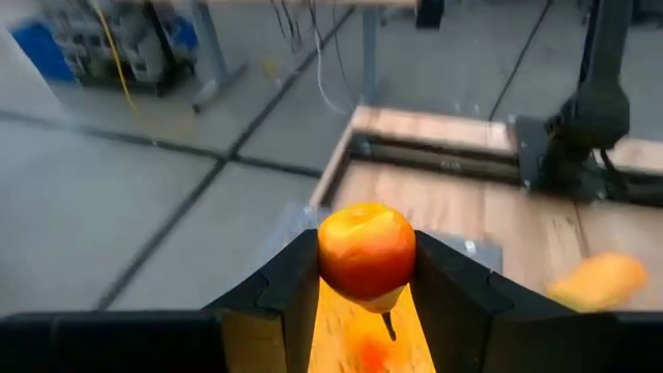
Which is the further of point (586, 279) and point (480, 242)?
point (586, 279)

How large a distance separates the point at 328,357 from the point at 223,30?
12.461ft

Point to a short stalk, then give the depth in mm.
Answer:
(388, 326), 241 mm

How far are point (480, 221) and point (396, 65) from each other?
2391mm

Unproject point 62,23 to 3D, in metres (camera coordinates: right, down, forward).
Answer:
(-1.975, -1.208, 2.414)

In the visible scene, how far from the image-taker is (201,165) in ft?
6.56

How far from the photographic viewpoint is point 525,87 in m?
2.36

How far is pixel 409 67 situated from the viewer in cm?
264.7

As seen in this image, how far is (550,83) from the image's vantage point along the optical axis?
237.1 centimetres

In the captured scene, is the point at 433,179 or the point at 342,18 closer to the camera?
the point at 433,179

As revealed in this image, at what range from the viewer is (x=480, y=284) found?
6.8 centimetres

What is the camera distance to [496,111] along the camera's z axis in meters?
2.18

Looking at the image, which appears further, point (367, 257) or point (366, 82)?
point (366, 82)

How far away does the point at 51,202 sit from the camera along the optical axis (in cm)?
185.2

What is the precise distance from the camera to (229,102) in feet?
8.13

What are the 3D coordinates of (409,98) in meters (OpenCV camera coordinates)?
(0.526, -0.632, 2.338)

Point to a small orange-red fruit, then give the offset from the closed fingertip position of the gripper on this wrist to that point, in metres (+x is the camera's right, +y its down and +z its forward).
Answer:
(365, 252), offset (-0.002, -0.003, -0.024)

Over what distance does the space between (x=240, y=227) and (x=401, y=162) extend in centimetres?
119.0

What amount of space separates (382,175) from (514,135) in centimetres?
29.4
